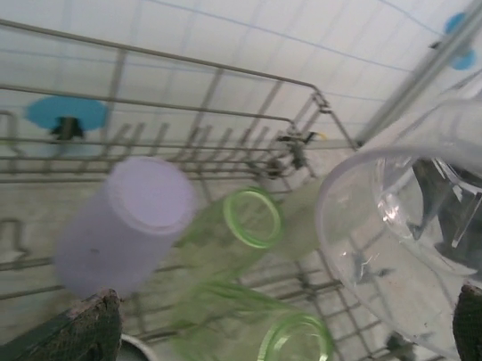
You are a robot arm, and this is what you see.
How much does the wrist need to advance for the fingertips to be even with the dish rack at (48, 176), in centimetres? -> 28.1 centimetres
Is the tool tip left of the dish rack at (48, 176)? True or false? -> false
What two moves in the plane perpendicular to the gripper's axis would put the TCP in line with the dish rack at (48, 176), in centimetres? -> 26.8 centimetres left, 9.6 centimetres down
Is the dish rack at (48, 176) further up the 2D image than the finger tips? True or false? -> true
